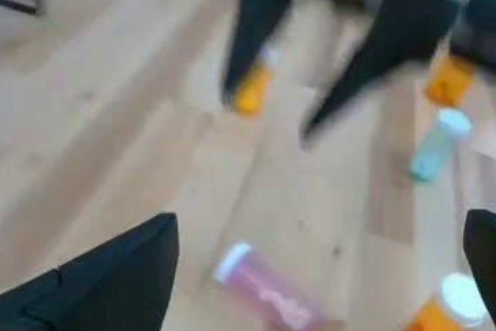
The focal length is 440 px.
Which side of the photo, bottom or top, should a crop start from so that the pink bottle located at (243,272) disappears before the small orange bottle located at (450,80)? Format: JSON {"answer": "bottom"}
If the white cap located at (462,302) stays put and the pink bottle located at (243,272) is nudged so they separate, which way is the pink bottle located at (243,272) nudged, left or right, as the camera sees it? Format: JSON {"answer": "left"}
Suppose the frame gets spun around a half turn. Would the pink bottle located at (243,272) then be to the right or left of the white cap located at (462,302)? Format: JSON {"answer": "right"}
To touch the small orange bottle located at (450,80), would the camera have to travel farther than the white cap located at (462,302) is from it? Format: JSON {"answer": "yes"}
